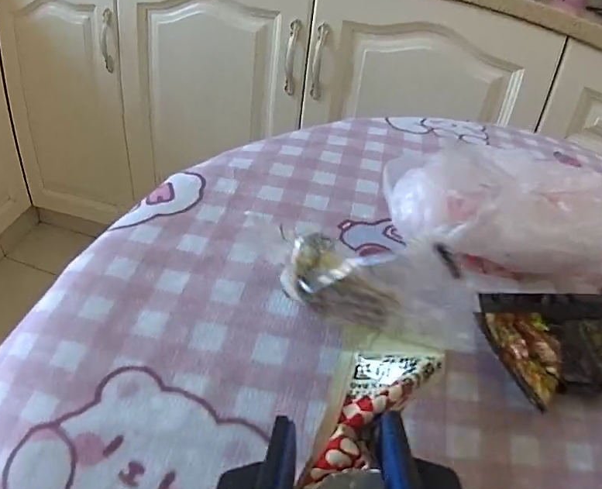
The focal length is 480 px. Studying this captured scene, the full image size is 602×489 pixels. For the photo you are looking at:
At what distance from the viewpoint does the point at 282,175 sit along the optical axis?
26.3 cm

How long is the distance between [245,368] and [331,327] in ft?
0.12

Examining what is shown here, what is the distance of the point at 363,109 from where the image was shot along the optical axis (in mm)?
812

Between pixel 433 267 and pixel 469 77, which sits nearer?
pixel 433 267

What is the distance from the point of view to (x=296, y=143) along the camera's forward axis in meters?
0.29

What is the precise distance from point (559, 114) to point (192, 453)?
770 mm

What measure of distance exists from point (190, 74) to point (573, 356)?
0.87 m

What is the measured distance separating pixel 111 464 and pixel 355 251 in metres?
0.14

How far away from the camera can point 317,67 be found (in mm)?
792

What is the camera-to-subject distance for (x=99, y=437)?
5.37 inches

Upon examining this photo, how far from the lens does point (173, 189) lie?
0.25m

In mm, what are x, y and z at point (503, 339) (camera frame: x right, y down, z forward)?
(78, 36, 170)

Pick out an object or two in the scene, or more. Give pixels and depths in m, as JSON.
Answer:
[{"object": "pink checked tablecloth", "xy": [176, 335], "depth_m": 0.173}, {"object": "red-and-white heart-print wrapper", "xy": [342, 451], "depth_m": 0.111}]

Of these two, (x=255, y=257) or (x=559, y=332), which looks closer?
(x=559, y=332)

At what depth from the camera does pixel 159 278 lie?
195 mm

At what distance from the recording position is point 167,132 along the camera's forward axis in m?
0.98

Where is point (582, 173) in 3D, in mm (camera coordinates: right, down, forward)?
(137, -39, 205)

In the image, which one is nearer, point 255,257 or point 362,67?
point 255,257
